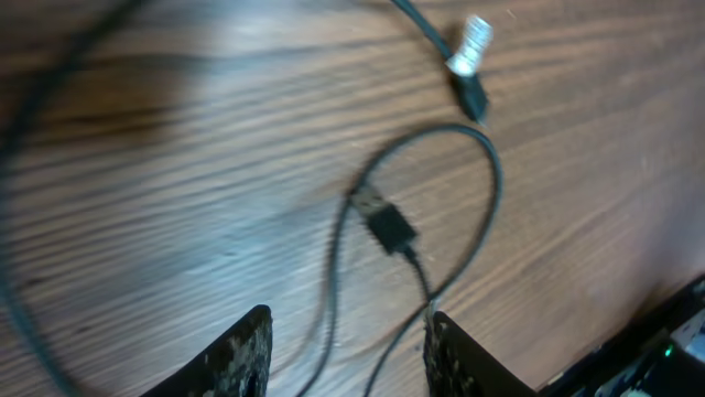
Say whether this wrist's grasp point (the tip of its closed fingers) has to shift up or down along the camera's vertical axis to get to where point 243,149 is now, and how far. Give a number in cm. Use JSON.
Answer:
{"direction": "up", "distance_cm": 5.2}

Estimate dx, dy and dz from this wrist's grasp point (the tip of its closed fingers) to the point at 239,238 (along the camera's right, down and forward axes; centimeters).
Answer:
(-4.4, -1.8, 4.6)

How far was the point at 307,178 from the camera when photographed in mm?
144

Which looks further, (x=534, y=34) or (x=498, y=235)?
(x=498, y=235)

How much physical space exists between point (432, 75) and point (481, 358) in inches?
4.64

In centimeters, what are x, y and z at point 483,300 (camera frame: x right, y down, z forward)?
(8.7, 6.8, 24.0)

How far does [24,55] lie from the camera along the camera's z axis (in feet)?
0.303

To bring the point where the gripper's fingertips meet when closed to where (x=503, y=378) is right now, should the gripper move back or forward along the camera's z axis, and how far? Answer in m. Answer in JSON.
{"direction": "back", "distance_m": 0.035}

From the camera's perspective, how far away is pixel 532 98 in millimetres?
184

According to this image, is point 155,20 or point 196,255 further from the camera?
point 196,255

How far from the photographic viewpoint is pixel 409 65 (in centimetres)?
14.4

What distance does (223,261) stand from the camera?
142mm

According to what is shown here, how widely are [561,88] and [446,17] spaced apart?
0.089 metres

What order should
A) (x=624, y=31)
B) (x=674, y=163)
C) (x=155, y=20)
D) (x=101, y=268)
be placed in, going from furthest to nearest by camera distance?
(x=674, y=163)
(x=624, y=31)
(x=101, y=268)
(x=155, y=20)

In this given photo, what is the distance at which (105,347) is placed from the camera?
0.440 feet

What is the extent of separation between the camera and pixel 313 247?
15.9 centimetres

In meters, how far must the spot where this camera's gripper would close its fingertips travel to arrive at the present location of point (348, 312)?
0.094

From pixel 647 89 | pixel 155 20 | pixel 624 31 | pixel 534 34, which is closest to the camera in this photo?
pixel 155 20

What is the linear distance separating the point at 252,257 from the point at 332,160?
2.02 inches

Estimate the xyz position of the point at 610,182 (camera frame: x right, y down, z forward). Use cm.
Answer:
(18.4, -1.2, 25.4)

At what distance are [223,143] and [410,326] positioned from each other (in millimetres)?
154

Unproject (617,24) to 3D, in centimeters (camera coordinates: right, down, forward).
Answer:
(14.2, -9.4, 19.0)

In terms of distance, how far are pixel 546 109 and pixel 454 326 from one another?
0.519ft

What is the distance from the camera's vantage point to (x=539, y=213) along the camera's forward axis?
0.228 m

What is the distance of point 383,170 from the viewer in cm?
15.9

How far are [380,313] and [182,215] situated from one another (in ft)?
0.389

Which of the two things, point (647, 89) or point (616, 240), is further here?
point (616, 240)
